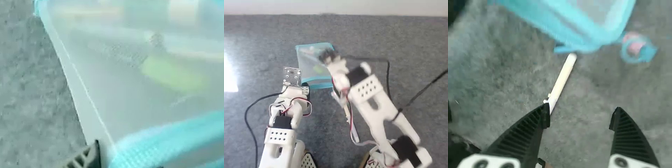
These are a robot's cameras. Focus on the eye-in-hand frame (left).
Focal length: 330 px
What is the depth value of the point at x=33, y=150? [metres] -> 0.265 metres.
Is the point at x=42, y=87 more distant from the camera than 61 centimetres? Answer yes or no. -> No.
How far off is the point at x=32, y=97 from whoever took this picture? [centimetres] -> 29.5 centimetres.
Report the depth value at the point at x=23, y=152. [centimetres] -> 26.5 centimetres.
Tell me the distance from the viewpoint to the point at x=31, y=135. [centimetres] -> 27.4 centimetres.
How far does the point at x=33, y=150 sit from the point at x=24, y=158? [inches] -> 0.4 inches.
